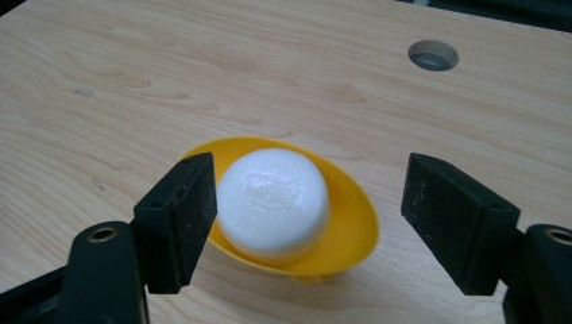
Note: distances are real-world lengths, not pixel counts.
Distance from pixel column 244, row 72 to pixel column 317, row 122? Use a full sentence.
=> Measured in 3D, the distance from pixel column 317, row 122 to pixel column 244, row 72 is 10.2 centimeters.
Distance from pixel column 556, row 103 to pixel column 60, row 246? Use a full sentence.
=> Measured in 3D, the distance from pixel column 60, row 246 to pixel column 556, row 103 is 43.1 centimeters.
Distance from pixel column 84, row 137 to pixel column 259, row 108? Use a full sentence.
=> Measured in 3D, the distance from pixel column 259, row 108 to pixel column 84, row 137 is 16.9 centimeters.
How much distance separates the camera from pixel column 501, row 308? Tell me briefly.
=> The camera depth at pixel column 501, row 308 is 17.9 centimeters.
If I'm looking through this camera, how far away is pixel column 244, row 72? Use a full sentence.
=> Pixel column 244, row 72 lies at roughly 30.9 centimeters from the camera.
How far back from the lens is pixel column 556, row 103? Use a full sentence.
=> Pixel column 556, row 103 has a depth from the camera of 26.1 centimeters.
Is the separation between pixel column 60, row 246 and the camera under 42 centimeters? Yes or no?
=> yes
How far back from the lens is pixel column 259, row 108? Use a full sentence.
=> Looking through the camera, pixel column 259, row 108 is about 28.0 centimeters away.
